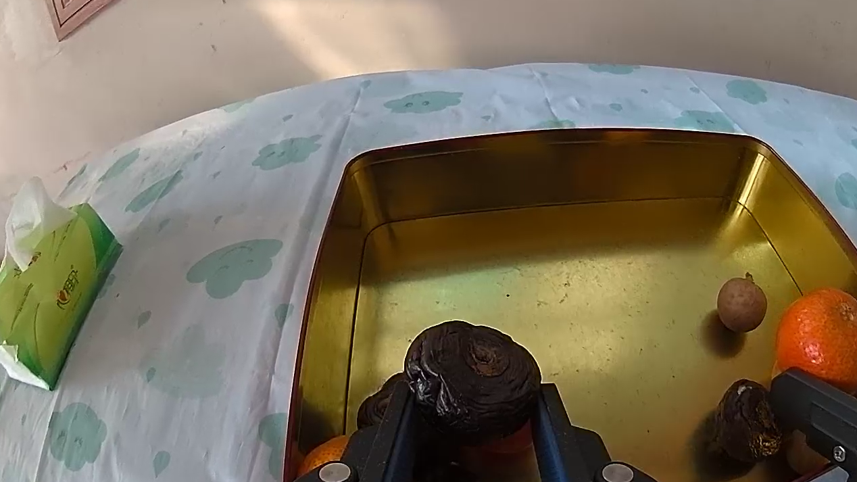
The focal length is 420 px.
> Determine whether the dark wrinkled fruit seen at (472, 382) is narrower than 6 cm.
yes
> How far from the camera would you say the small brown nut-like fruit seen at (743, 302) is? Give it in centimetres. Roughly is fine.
16 cm
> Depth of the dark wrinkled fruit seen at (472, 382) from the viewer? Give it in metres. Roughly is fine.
0.11 m
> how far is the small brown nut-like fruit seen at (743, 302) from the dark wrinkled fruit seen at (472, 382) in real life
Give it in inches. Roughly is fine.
5 in
